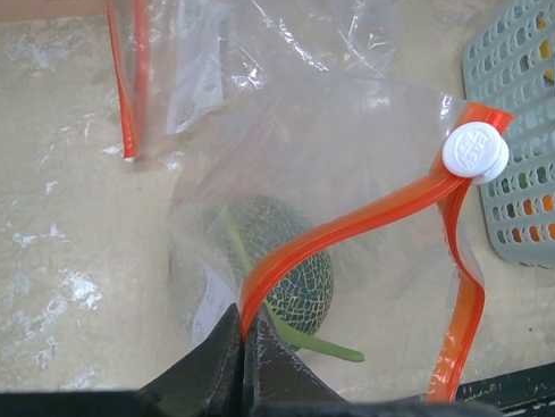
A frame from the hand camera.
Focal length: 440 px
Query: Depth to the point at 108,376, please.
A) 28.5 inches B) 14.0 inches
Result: B) 14.0 inches
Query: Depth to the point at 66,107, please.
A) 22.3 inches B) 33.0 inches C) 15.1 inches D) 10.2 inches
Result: C) 15.1 inches
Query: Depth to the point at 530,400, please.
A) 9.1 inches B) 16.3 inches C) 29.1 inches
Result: B) 16.3 inches
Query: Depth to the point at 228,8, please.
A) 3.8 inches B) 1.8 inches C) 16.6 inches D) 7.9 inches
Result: C) 16.6 inches
